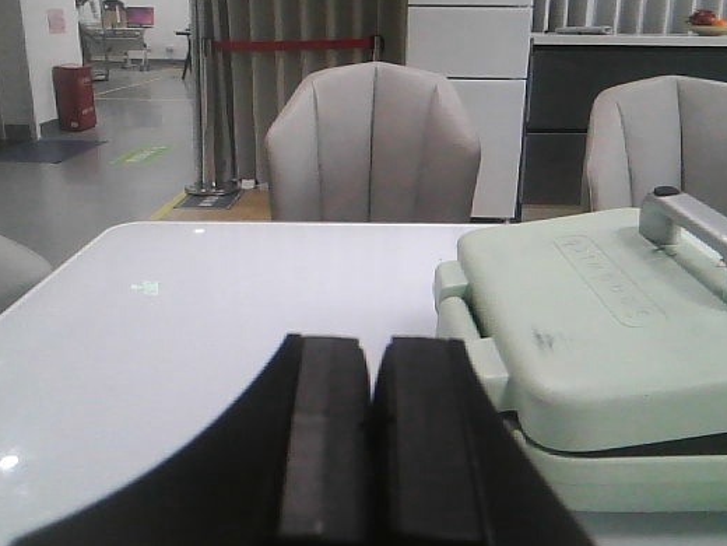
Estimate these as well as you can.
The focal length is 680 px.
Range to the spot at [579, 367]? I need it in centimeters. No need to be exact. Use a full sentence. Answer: Measured from the camera, the spot at [579, 367] is 36 cm away.
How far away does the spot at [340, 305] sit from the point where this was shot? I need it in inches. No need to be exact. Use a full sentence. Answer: From the viewpoint of this photo, the spot at [340, 305] is 27 in away.
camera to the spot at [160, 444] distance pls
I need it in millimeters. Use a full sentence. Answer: Along the camera's viewing axis, the spot at [160, 444] is 468 mm out.
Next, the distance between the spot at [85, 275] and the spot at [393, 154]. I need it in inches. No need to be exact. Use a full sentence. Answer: The spot at [85, 275] and the spot at [393, 154] are 39 in apart.
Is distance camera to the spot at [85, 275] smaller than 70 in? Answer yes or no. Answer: yes
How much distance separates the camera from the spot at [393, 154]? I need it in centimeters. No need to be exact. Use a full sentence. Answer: The distance from the camera to the spot at [393, 154] is 162 cm.
